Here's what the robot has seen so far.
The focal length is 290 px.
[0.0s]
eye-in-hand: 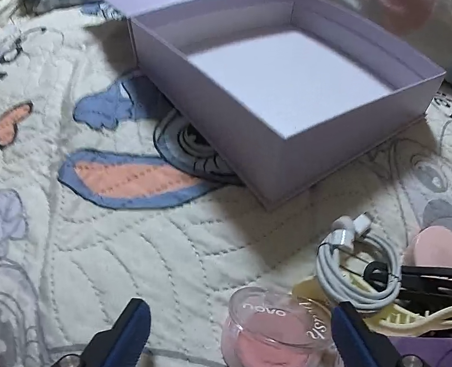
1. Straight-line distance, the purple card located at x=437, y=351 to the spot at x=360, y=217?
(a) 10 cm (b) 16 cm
a
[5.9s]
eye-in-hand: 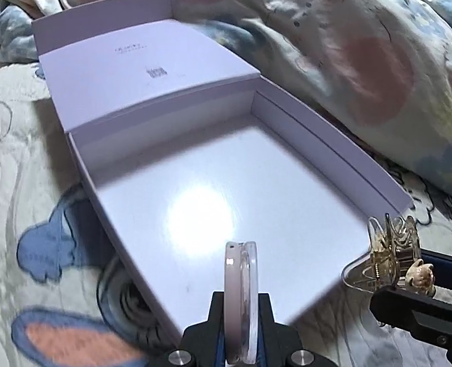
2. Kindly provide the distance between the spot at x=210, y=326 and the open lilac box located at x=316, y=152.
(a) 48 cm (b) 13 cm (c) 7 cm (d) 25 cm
d
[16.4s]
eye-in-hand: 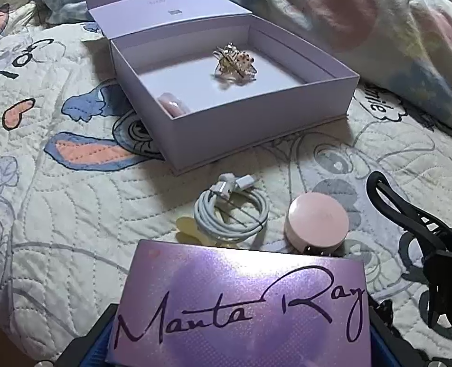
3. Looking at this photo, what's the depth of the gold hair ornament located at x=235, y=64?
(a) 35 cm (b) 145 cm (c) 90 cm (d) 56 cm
a
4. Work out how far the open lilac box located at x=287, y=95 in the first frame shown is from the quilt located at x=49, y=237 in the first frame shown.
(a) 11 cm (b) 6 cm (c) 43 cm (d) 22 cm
d
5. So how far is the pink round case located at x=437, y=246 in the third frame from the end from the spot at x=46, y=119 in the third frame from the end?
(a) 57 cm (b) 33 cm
b
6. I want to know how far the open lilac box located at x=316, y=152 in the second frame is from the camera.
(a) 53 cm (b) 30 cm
b
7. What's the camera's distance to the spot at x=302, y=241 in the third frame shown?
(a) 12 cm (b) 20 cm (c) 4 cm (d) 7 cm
b
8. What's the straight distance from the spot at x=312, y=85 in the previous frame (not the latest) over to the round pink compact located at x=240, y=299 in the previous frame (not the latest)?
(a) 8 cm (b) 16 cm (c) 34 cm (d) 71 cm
c
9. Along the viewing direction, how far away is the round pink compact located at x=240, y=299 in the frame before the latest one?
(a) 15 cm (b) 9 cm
b
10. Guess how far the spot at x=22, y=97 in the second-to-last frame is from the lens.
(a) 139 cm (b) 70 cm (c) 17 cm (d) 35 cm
d
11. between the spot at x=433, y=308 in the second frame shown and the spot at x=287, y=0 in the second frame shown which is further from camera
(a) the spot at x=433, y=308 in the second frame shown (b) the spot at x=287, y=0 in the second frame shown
b
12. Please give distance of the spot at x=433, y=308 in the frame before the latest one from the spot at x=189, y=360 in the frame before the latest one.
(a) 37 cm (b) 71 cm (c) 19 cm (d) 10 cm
d
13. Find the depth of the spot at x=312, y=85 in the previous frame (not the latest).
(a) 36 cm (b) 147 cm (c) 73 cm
a
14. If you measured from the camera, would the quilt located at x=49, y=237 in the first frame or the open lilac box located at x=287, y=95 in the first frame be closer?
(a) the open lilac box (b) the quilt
b
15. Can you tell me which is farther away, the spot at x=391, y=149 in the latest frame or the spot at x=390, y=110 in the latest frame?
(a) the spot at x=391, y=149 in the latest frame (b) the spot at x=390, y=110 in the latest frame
b
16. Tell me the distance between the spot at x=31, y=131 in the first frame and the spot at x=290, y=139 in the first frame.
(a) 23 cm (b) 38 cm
a
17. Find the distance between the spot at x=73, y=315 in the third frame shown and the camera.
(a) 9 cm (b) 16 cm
b
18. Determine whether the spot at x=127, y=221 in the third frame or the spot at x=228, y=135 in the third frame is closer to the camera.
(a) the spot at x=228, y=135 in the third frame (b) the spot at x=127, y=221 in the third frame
b
